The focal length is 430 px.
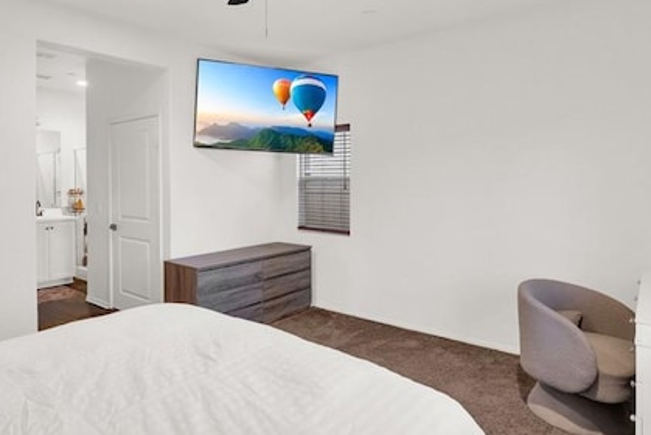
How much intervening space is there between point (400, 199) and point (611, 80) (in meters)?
1.83

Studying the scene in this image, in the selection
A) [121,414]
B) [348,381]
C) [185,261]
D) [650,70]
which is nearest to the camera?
[121,414]

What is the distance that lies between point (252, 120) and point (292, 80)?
1.81ft

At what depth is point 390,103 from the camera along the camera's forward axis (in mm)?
4178

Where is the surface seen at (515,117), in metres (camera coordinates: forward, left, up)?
(3.55, -1.49, 0.81)

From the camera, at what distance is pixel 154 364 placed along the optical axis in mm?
1603

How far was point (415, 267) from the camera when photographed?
414 cm

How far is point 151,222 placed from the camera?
4025 mm

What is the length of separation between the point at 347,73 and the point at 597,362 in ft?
10.5

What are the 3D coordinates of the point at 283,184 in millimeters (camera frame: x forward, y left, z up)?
(5020, 514, 406)

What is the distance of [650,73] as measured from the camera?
3.06 m

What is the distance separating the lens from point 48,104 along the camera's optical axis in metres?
5.68

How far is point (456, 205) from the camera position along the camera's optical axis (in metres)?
3.89

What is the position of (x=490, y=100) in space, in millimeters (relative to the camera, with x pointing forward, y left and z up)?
(3649, -1336, 982)

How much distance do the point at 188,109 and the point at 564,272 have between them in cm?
341

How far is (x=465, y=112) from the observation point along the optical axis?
3778mm

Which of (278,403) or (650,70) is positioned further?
(650,70)

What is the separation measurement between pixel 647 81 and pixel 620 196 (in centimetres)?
79

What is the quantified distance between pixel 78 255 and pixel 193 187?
264 centimetres

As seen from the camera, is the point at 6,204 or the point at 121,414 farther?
the point at 6,204

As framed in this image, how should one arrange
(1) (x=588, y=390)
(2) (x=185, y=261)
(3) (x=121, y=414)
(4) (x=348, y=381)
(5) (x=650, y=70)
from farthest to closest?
(2) (x=185, y=261) > (5) (x=650, y=70) > (1) (x=588, y=390) > (4) (x=348, y=381) > (3) (x=121, y=414)

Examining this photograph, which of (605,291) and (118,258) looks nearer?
(605,291)

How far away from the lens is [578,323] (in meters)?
3.07
